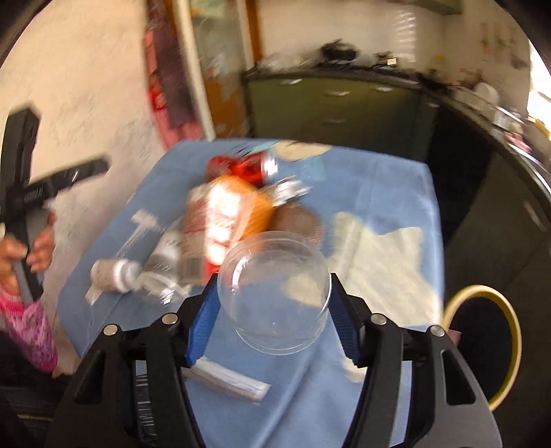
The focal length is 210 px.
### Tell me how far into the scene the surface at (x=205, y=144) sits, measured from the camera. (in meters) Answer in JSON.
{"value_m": 0.509}

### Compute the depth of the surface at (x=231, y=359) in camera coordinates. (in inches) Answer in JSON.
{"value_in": 7.2}

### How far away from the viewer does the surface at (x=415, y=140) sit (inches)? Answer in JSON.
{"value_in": 48.2}

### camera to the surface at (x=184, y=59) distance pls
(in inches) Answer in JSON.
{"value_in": 29.5}

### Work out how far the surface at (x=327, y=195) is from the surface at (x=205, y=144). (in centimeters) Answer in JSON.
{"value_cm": 35.8}

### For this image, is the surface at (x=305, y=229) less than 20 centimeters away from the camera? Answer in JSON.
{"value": false}

